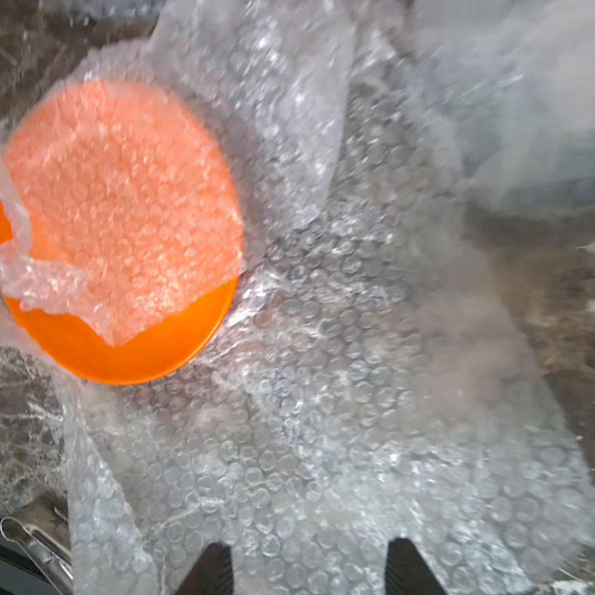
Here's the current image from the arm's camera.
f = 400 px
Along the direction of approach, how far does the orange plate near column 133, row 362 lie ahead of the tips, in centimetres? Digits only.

13.4

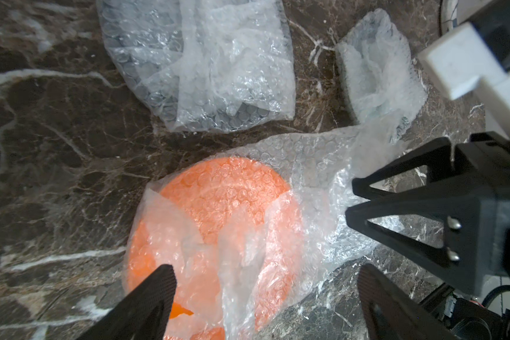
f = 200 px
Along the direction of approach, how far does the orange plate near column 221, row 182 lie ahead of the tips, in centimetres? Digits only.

6.9

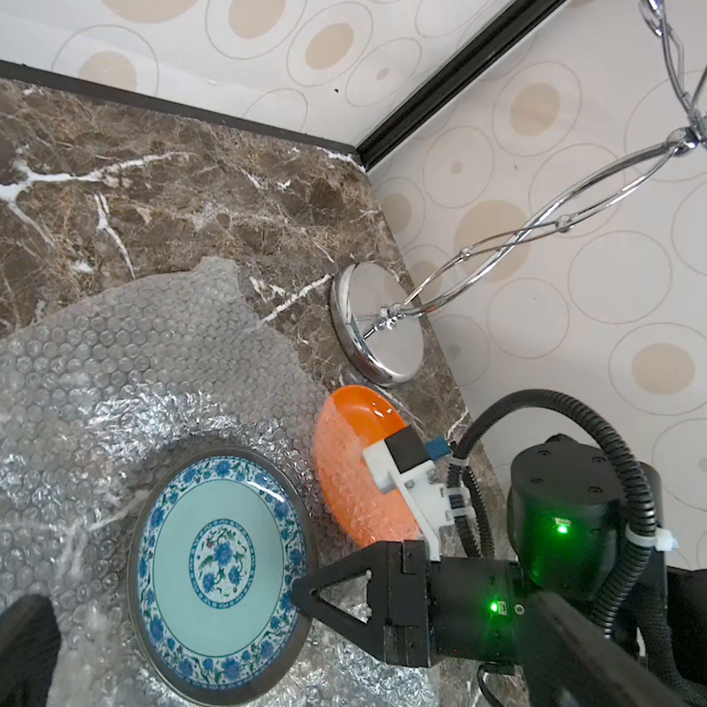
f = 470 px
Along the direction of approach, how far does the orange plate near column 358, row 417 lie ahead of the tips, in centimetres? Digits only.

31.9

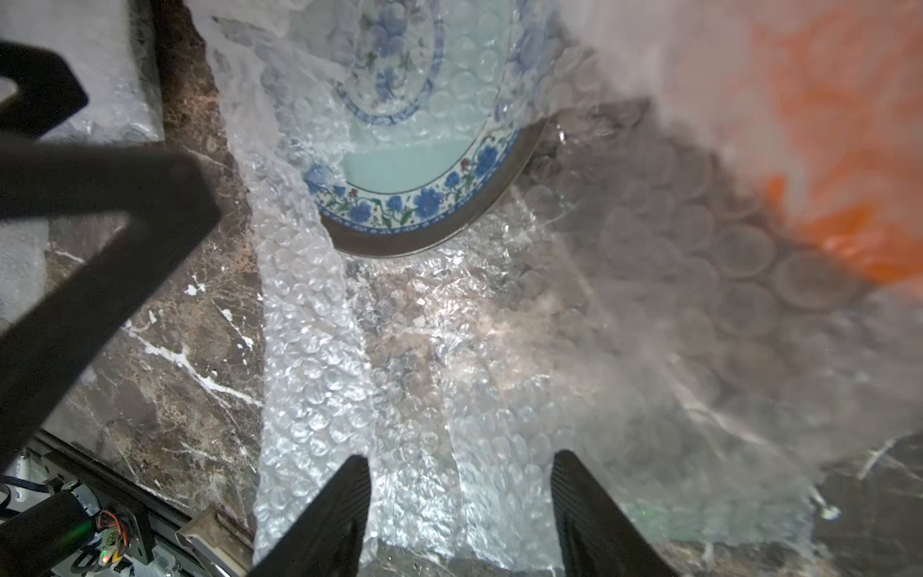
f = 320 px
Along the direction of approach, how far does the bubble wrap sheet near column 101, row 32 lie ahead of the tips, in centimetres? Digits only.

13.1

